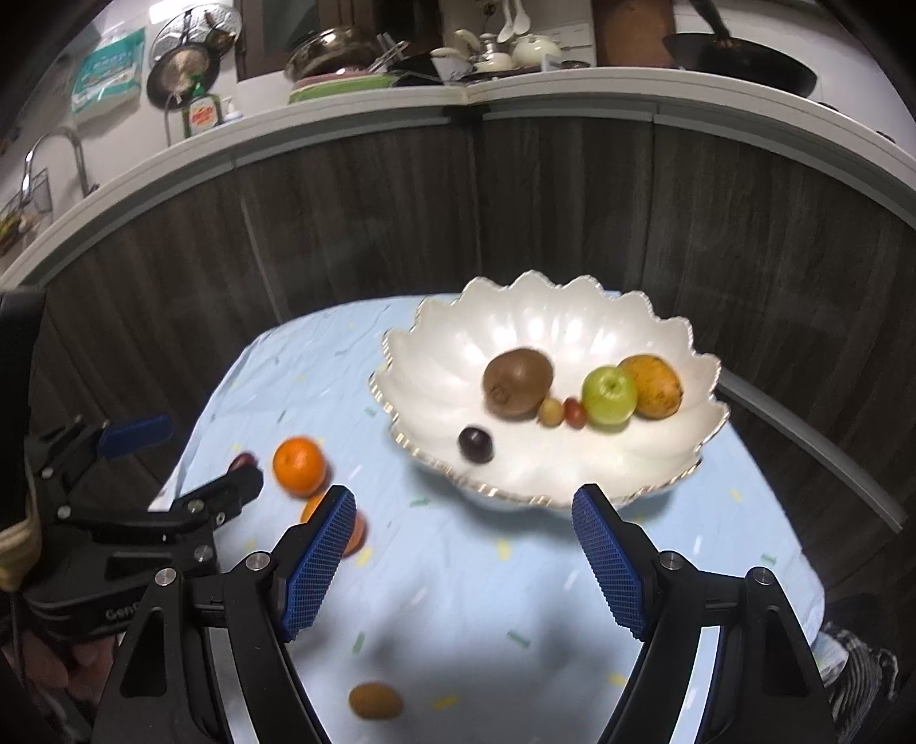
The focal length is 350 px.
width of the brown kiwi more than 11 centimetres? No
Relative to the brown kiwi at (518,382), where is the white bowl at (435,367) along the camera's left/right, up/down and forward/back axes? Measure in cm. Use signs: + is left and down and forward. [7.0, -1.7, 6.5]
